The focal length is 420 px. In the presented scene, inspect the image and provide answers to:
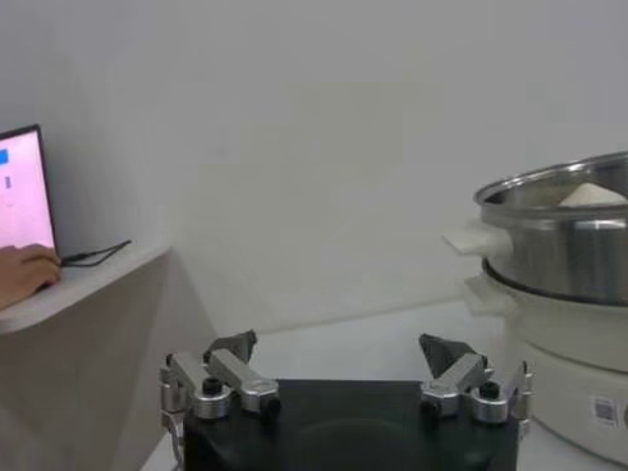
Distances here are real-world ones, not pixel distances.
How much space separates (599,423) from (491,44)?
1.783 ft

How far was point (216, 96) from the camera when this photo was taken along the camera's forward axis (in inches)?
27.91

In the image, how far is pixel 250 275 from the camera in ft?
2.524

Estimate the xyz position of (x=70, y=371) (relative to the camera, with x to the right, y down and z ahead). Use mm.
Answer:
(-497, 278, 863)

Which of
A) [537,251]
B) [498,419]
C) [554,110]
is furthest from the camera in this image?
[554,110]

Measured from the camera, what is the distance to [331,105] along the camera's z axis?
688mm

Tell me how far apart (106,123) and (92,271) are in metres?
0.277

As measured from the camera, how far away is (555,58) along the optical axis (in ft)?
2.064

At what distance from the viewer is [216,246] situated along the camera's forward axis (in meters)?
0.766

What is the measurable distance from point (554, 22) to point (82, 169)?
32.26 inches

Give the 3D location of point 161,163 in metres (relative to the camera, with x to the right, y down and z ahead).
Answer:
(-0.268, -0.127, 0.746)

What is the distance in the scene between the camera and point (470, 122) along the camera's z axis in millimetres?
666

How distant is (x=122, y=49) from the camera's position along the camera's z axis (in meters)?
0.712

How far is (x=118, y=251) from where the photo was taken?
0.738 metres

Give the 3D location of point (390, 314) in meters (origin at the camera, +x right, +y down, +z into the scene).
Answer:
(0.135, 0.138, 0.735)

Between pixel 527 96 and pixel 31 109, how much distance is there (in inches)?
33.29

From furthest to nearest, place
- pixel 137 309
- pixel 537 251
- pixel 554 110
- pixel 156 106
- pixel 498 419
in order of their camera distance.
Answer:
pixel 137 309 → pixel 156 106 → pixel 554 110 → pixel 537 251 → pixel 498 419

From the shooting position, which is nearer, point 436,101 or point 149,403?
point 436,101

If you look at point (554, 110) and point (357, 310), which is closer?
point (554, 110)

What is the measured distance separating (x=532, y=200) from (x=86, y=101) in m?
0.727

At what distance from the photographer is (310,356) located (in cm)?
65.8

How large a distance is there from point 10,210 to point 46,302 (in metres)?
0.353

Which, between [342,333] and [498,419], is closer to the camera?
[498,419]
